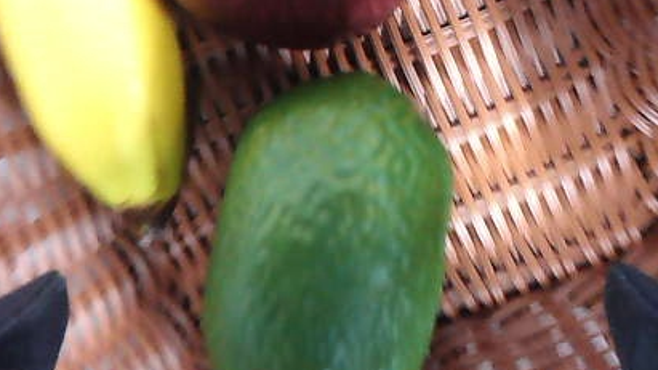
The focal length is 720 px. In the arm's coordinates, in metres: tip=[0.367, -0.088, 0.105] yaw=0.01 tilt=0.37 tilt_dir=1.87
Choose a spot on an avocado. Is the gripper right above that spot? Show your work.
Avocado: at (329, 258)
Where the gripper would land: (355, 265)
Error right in the image ≈ -0.005 m
Error up in the image ≈ 0.002 m
Image right, in the arm's axes = (cos(yaw), sin(yaw)) = (cos(0.01), sin(0.01)) = (1.000, 0.010)
Image up, in the arm's axes = (-sin(yaw), cos(yaw)) = (-0.010, 1.000)
Move = error right × image right + error up × image up = -0.005 × (1.000, 0.010) + 0.002 × (-0.010, 1.000) = (-0.005, 0.002) m
Target = tip + move = (0.367, -0.088) + (-0.005, 0.002) = (0.362, -0.086) m
Distance to move = √((-0.005)² + 0.002²) = 0.005 m
Lined up (within 0.02 m)? 0.005 < 0.02, so yes
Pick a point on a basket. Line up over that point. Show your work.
Basket: at (569, 48)
Where the gripper would land: (355, 265)
Error right in the image ≈ 0.050 m
Error up in the image ≈ 0.045 m
Image right, in the arm's axes = (cos(yaw), sin(yaw)) = (cos(0.01), sin(0.01)) = (1.000, 0.010)
Image up, in the arm's axes = (-sin(yaw), cos(yaw)) = (-0.010, 1.000)
Move = error right × image right + error up × image up = 0.050 × (1.000, 0.010) + 0.045 × (-0.010, 1.000) = (0.050, 0.045) m
Target = tip + move = (0.367, -0.088) + (0.050, 0.045) = (0.417, -0.043) m
Distance to move = √(0.050² + 0.045²) = 0.067 m
Lined up before moving (within 0.02 m)? 0.067 ≥ 0.02, so no
